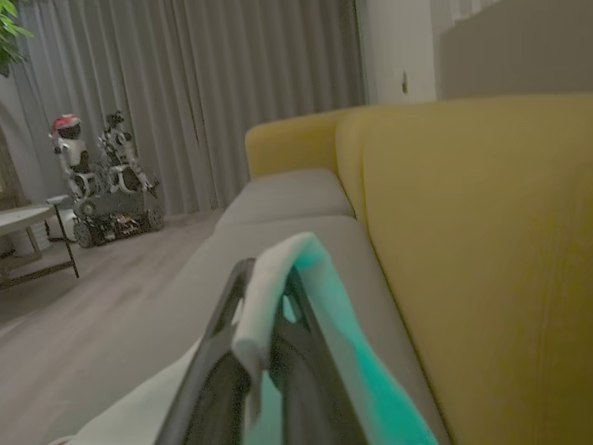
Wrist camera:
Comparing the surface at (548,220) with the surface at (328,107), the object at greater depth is the surface at (328,107).
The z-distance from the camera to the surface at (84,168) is 3.39 metres.
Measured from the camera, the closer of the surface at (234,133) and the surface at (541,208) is the surface at (541,208).
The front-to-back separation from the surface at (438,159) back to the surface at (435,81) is 0.92 metres.
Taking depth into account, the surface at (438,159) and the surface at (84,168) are 3.44 metres apart.
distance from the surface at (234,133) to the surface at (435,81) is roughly 2.31 metres
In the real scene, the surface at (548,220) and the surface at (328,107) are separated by 3.30 metres, point to point.
